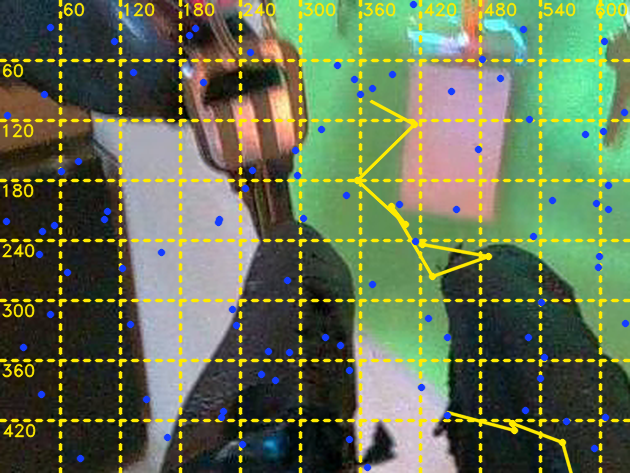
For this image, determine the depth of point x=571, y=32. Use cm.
Its depth is about 25.9 centimeters.
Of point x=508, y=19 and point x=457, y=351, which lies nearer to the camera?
It looks like point x=457, y=351 is nearer.
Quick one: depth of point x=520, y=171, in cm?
30.4 centimeters, roughly.
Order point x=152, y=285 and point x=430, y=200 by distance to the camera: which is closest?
Going with point x=430, y=200.
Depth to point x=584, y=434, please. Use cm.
Estimated at 6.1 centimeters.
